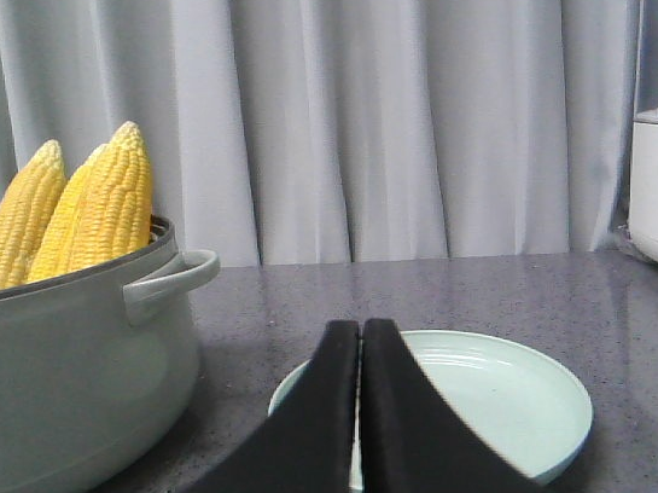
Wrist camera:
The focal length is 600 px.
pointing at the white plate: required horizontal and vertical move
Tell me briefly.
Answer: Move 0.107 meters to the right and 0.188 meters down.
With 0.53 meters more along my pointing direction, would I still be short of the white plate?
Answer: no
